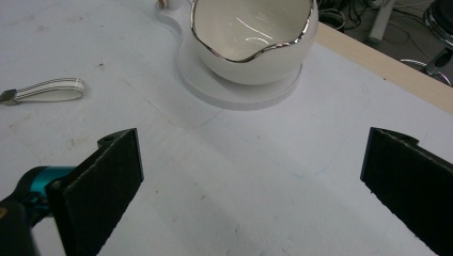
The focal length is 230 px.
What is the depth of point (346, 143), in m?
0.259
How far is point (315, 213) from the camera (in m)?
0.217
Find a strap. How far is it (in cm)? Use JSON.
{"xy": [46, 90], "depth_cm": 25.6}
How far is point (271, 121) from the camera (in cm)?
27.0
